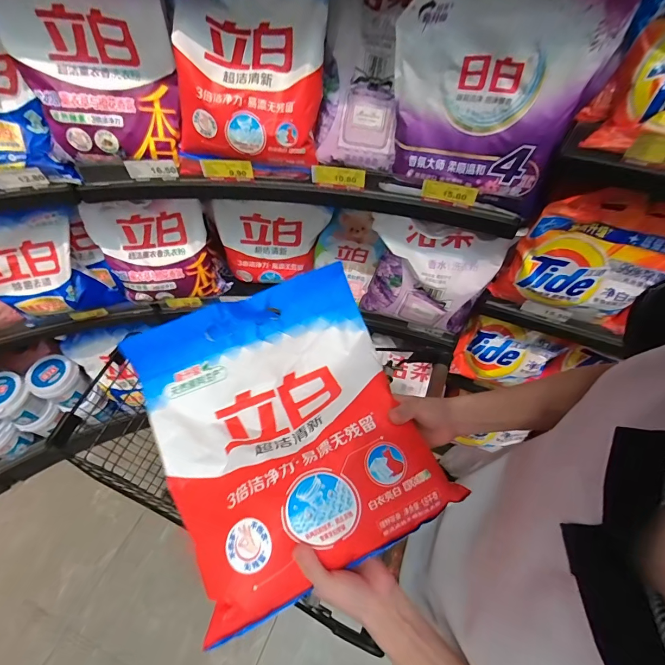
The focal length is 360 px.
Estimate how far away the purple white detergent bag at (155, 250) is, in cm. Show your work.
Edge pixels: (78, 206), (231, 286)
Actual span: about 44.4 cm
Span in the image = sqrt((231 - 78)^2 + (286 - 206)^2) = 173 px
Depth = focal length * actual span / span in the image = 360 * 44.4 / 173 = 92.4 cm
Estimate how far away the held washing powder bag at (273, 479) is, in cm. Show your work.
Edge pixels: (150, 329), (301, 599)
Actual span: about 34.8 cm
Span in the image = sqrt((301 - 150)^2 + (599 - 329)^2) = 309 px
Depth = focal length * actual span / span in the image = 360 * 34.8 / 309 = 40.5 cm
